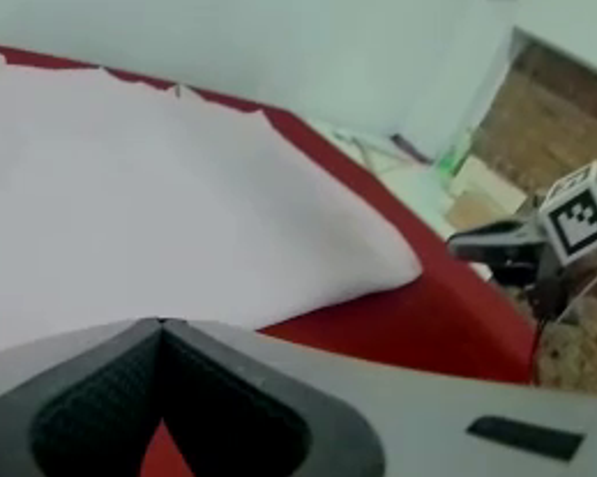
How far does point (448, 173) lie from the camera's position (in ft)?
4.625

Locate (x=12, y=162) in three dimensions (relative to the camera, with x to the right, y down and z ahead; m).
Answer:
(-0.228, -0.054, 0.214)

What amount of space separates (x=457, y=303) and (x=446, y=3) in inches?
44.61

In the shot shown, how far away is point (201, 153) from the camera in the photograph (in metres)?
0.431

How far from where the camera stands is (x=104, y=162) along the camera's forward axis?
0.930ft

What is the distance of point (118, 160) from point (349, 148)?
28.23 inches

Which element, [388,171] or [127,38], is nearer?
[127,38]

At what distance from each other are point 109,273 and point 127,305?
0.029 metres

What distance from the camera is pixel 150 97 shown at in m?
0.505

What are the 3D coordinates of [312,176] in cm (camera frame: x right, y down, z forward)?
(2.4, -9.6, 56.3)

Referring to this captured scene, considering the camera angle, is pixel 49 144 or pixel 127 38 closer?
pixel 49 144

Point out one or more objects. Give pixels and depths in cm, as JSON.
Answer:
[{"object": "cloth", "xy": [123, 215], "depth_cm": 27.0}]

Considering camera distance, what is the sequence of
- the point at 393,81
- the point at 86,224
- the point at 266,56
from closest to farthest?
1. the point at 86,224
2. the point at 266,56
3. the point at 393,81

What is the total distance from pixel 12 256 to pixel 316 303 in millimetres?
254

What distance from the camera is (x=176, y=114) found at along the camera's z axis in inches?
20.25

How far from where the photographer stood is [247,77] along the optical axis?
0.786 m

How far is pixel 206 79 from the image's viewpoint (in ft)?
2.332

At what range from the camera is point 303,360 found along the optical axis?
9.3 centimetres
